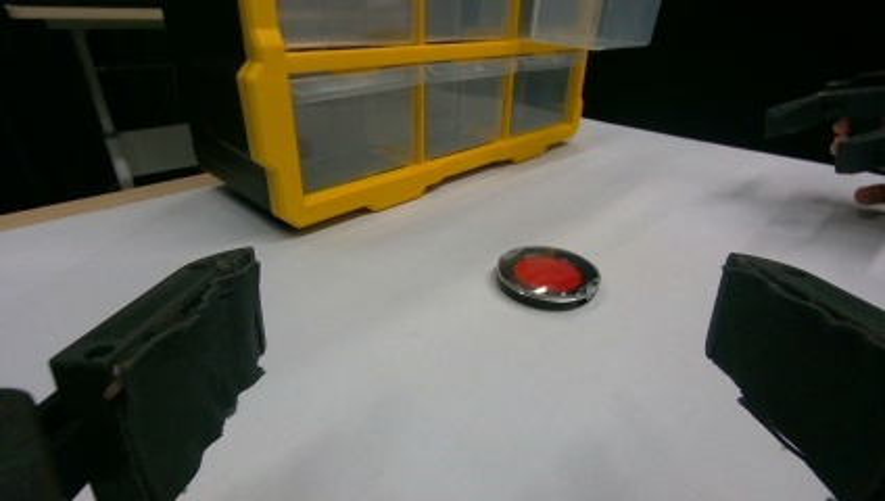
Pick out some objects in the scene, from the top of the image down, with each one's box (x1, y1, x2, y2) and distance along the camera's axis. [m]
1. yellow drawer organizer: [165, 0, 660, 228], 0.310 m
2. red and black disc: [497, 246, 601, 309], 0.270 m

